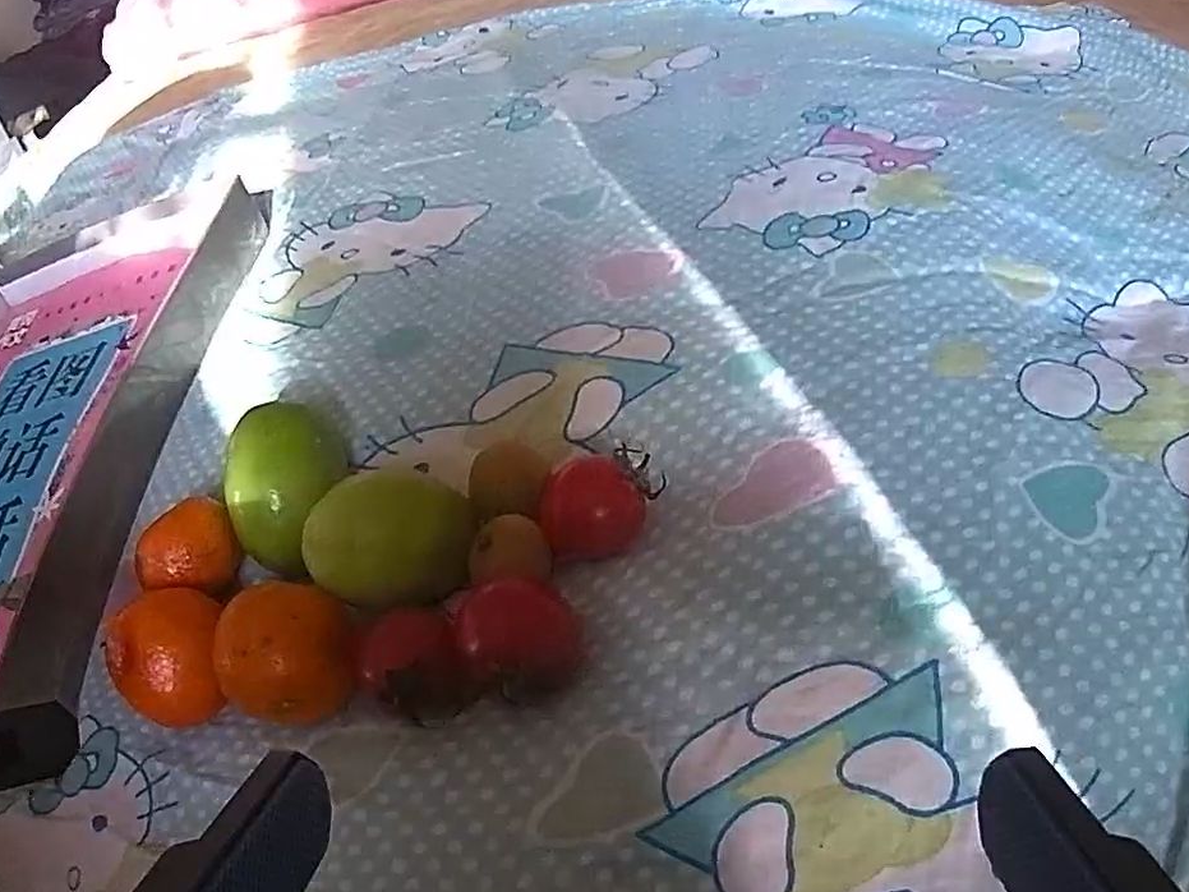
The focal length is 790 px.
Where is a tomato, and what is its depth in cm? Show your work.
Pixel: (593, 502)
Endpoints: (539, 506), (646, 506)
Span in the image = 646 − 539 = 107 px
Real span ≈ 2.9 cm
Distance = focal length × real span / span in the image = 790 × 2.9 / 107 = 21.4 cm
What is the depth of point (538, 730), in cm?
18.1
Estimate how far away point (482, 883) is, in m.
0.160
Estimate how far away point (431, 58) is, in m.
0.462
